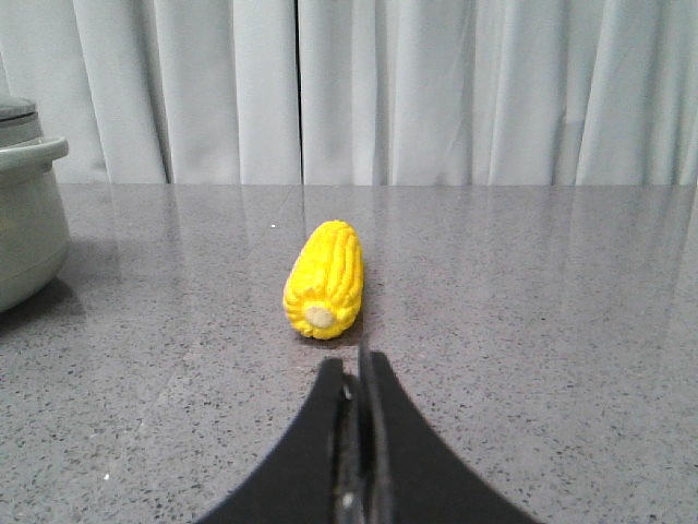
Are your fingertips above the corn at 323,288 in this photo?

No

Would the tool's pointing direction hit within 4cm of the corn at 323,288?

No

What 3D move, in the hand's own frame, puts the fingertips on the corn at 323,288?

Left: 1.9cm, down: 7.1cm, forward: 20.9cm

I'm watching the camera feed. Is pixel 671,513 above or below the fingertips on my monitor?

Below

